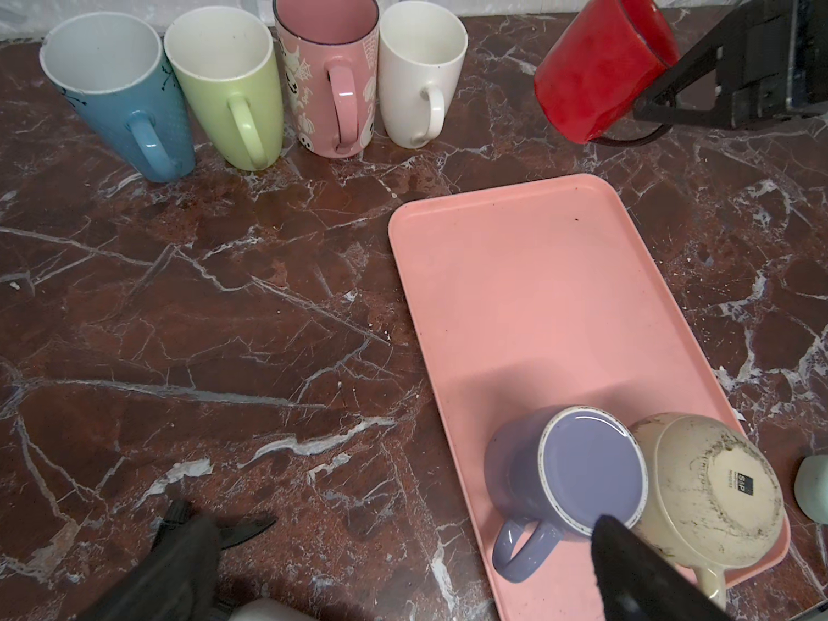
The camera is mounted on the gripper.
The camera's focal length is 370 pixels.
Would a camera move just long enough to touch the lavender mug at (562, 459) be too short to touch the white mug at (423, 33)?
yes

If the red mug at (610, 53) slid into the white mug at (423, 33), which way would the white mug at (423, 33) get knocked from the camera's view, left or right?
left

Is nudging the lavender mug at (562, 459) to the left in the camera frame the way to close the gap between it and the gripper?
yes

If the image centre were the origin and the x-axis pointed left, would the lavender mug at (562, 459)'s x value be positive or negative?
negative

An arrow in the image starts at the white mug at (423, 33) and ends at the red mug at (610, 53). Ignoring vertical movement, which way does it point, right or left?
right

